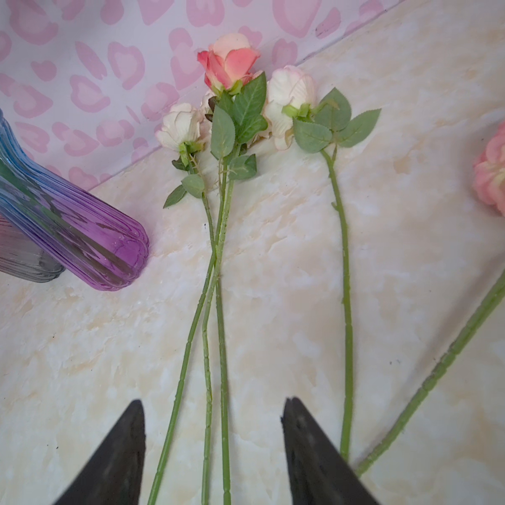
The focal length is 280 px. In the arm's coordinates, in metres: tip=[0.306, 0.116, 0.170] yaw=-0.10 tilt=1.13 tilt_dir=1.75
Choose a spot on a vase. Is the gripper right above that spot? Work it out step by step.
Vase: pixel (98, 240)
Spot straight below the gripper: (320, 436)
Gap right in the picture ≈ -0.202 m
Gap up in the picture ≈ 0.195 m
Picture right, in the arm's axes = (cos(yaw), sin(yaw)) = (cos(-0.10), sin(-0.10)) = (0.995, -0.100)
Picture up, in the arm's axes = (-sin(yaw), cos(yaw)) = (0.100, 0.995)
Move = gap right · picture right + gap up · picture up = -0.202 · (0.995, -0.100) + 0.195 · (0.100, 0.995) = (-0.181, 0.214) m
New position = tip + move = (0.306, 0.116) + (-0.181, 0.214) = (0.125, 0.330) m
Distance to move = √((-0.181)² + 0.214²) = 0.280 m
Lined up (within 0.02 m)? 0.280 ≥ 0.02, so no
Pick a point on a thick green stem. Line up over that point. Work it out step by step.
Thick green stem: pixel (328, 158)
Spot straight below the gripper: (320, 436)
Gap right in the picture ≈ 0.064 m
Gap up in the picture ≈ 0.243 m
Picture right, in the arm's axes = (cos(yaw), sin(yaw)) = (cos(-0.10), sin(-0.10)) = (0.995, -0.100)
Picture up, in the arm's axes = (-sin(yaw), cos(yaw)) = (0.100, 0.995)
Move = gap right · picture right + gap up · picture up = 0.064 · (0.995, -0.100) + 0.243 · (0.100, 0.995) = (0.088, 0.235) m
New position = tip + move = (0.306, 0.116) + (0.088, 0.235) = (0.394, 0.351) m
Distance to move = √(0.088² + 0.235²) = 0.251 m
Already lined up (within 0.02 m)? 0.251 ≥ 0.02, so no
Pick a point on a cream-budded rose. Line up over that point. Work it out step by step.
Cream-budded rose: pixel (291, 86)
Spot straight below the gripper: (320, 436)
Gap right in the picture ≈ 0.052 m (measured parallel to the ground, though from here the point appears left of the landing spot)
Gap up in the picture ≈ 0.327 m
Picture right, in the arm's axes = (cos(yaw), sin(yaw)) = (cos(-0.10), sin(-0.10)) = (0.995, -0.100)
Picture up, in the arm's axes = (-sin(yaw), cos(yaw)) = (0.100, 0.995)
Move = gap right · picture right + gap up · picture up = 0.052 · (0.995, -0.100) + 0.327 · (0.100, 0.995) = (0.084, 0.320) m
New position = tip + move = (0.306, 0.116) + (0.084, 0.320) = (0.390, 0.436) m
Distance to move = √(0.084² + 0.320²) = 0.331 m
Already lined up (within 0.02 m)? 0.331 ≥ 0.02, so no
